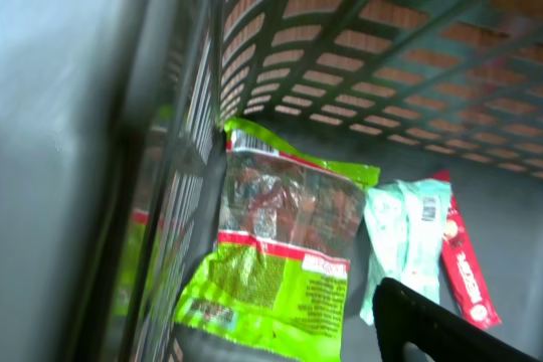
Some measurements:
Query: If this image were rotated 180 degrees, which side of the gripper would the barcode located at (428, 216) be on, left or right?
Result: left
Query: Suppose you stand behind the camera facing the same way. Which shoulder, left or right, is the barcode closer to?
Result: right
